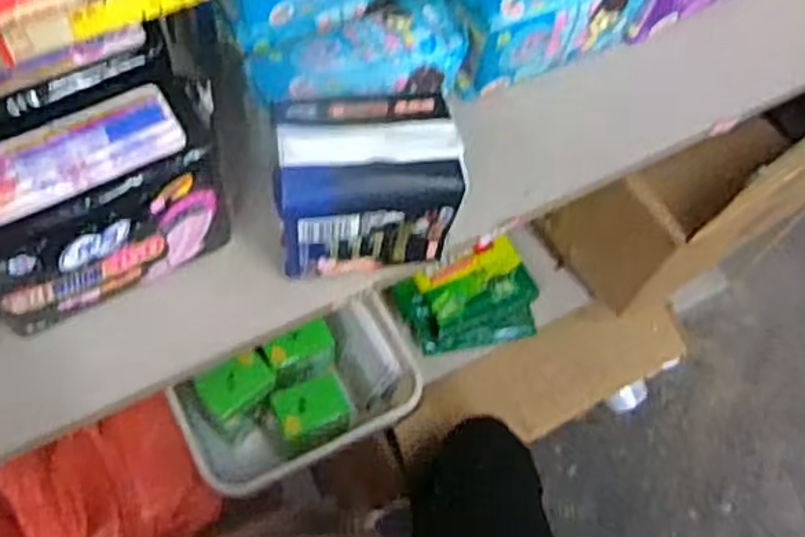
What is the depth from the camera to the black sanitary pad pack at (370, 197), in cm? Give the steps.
Edge pixels: (274, 185), (467, 185)
Physical span parallel to the image plane ≈ 12.8 cm
Apparent span = 467 − 274 = 193 px
Focal length ≈ 790 px
Distance = focal length × physical span / apparent span = 790 × 12.8 / 193 = 52.4 cm
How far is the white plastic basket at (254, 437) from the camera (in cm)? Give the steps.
Edge pixels: (190, 452), (410, 343)
Physical span parallel to the image plane ≈ 25.0 cm
Apparent span = √((410 − 190)² + (452 − 343)²) = 246 px
Distance = focal length × physical span / apparent span = 790 × 25.0 / 246 = 80.3 cm
